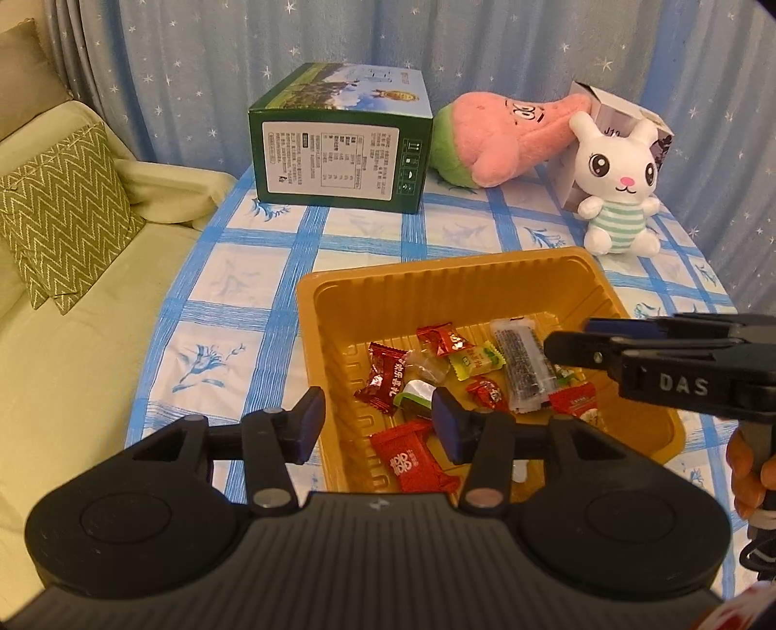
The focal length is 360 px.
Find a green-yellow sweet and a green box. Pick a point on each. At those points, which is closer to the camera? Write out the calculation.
Green-yellow sweet: at (473, 360), depth: about 28.8 cm
Green box: at (340, 150), depth: about 37.1 cm
Compare the depths: 28.8 < 37.1
Answer: green-yellow sweet
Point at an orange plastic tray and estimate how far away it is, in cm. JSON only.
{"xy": [451, 286], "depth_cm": 29.1}
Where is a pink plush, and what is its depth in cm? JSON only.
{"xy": [500, 141], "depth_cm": 40.4}
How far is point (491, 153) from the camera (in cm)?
39.8
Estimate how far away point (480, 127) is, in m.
0.41
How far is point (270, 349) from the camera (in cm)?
29.7
